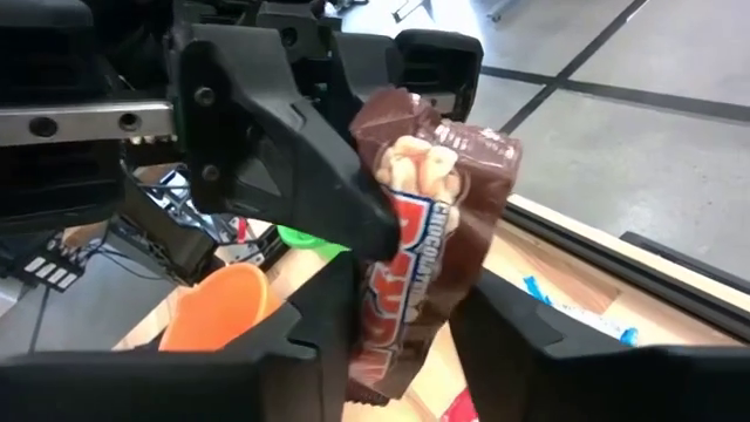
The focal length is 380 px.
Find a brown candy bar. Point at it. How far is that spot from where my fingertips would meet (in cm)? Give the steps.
Where the fingertips would meet: pixel (410, 274), depth ≈ 10.9 cm
Brown candy bar: pixel (443, 163), depth ≈ 7.6 cm
Forward = object depth − fingertip depth = 7.6 − 10.9 = -3.3 cm
Right of the fingertips ≈ 0.3 cm
Down from the fingertips ≈ -2.8 cm
Total distance = √(forward² + right² + down²) = √((-3.3)² + 0.3² + (-2.8)²) = 4.3 cm
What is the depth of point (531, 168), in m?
1.63
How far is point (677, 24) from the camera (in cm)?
173.0
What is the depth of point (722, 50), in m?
1.52
